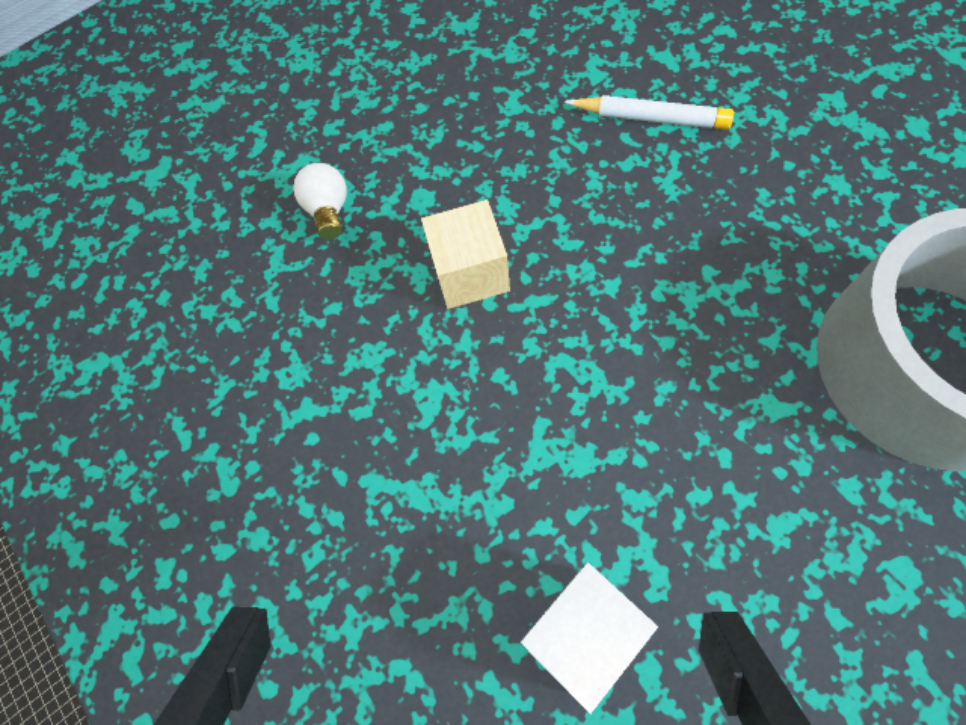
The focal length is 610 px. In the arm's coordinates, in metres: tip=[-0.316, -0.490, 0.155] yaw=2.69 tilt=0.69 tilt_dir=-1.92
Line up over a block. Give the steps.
Block: pixel (589, 636)
Spot straight below the gripper: (507, 622)
Gap right in the picture ≈ 0.029 m
Gap up in the picture ≈ -0.004 m
Picture right, in the arm's axes = (cos(yaw), sin(yaw)) = (cos(2.69), sin(2.69)) = (-0.900, 0.436)
Picture up, in the arm's axes = (-sin(yaw), cos(yaw)) = (-0.436, -0.900)
Move = gap right * picture right + gap up * picture up = 0.029 * (-0.900, 0.436) + (-0.004) * (-0.436, -0.900) = (-0.024, 0.016) m
Target = tip + move = (-0.316, -0.490) + (-0.024, 0.016) = (-0.340, -0.474) m
Length of the move = sqrt((-0.024)^2 + 0.016^2) = 0.029 m
Already lined up (within 0.02 m)? 0.029 >= 0.02, so no
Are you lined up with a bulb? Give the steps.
Bulb: pixel (322, 197)
Spot straight below the gripper: (507, 622)
Gap right in the picture ≈ -0.089 m
Gap up in the picture ≈ 0.190 m
Picture right, in the arm's axes = (cos(yaw), sin(yaw)) = (cos(2.69), sin(2.69)) = (-0.900, 0.436)
Picture up, in the arm's axes = (-sin(yaw), cos(yaw)) = (-0.436, -0.900)
Move = gap right * picture right + gap up * picture up = -0.089 * (-0.900, 0.436) + 0.190 * (-0.436, -0.900) = (-0.003, -0.210) m
Target = tip + move = (-0.316, -0.490) + (-0.003, -0.210) = (-0.319, -0.700) m
Length of the move = sqrt((-0.003)^2 + (-0.210)^2) = 0.210 m
Lined up (within 0.02 m)? 0.210 >= 0.02, so no
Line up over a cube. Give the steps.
Cube: pixel (467, 254)
Spot straight below the gripper: (507, 622)
Gap right in the picture ≈ -0.015 m
Gap up in the picture ≈ 0.147 m
Picture right, in the arm's axes = (cos(yaw), sin(yaw)) = (cos(2.69), sin(2.69)) = (-0.900, 0.436)
Picture up, in the arm's axes = (-sin(yaw), cos(yaw)) = (-0.436, -0.900)
Move = gap right * picture right + gap up * picture up = -0.015 * (-0.900, 0.436) + 0.147 * (-0.436, -0.900) = (-0.051, -0.139) m
Target = tip + move = (-0.316, -0.490) + (-0.051, -0.139) = (-0.367, -0.629) m
Length of the move = sqrt((-0.051)^2 + (-0.139)^2) = 0.148 m
Already lined up (within 0.02 m)? 0.148 >= 0.02, so no
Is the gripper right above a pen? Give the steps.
Pen: pixel (657, 112)
Spot straight below the gripper: (507, 622)
Gap right in the picture ≈ 0.079 m
Gap up in the picture ≈ 0.244 m
Picture right, in the arm's axes = (cos(yaw), sin(yaw)) = (cos(2.69), sin(2.69)) = (-0.900, 0.436)
Picture up, in the arm's axes = (-sin(yaw), cos(yaw)) = (-0.436, -0.900)
Move = gap right * picture right + gap up * picture up = 0.079 * (-0.900, 0.436) + 0.244 * (-0.436, -0.900) = (-0.177, -0.185) m
Target = tip + move = (-0.316, -0.490) + (-0.177, -0.185) = (-0.493, -0.675) m
Length of the move = sqrt((-0.177)^2 + (-0.185)^2) = 0.256 m
Lined up (within 0.02 m)? 0.256 >= 0.02, so no
